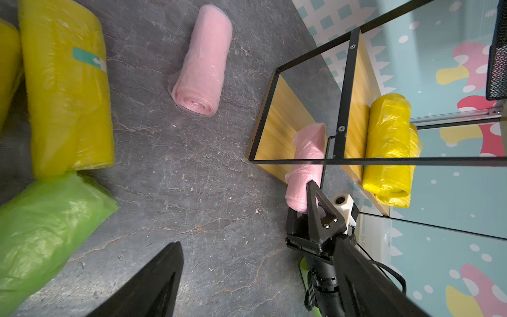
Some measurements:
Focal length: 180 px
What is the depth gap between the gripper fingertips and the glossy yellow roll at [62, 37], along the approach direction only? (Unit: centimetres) 10.3
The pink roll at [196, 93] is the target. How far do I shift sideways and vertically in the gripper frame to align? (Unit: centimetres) left by 7.4, up by 5.2
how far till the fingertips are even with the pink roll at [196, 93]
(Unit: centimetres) 16.6
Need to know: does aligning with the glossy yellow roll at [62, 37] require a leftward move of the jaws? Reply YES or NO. YES
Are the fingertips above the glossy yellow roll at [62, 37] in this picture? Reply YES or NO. NO
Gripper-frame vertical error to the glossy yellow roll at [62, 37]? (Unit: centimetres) up by 10.2
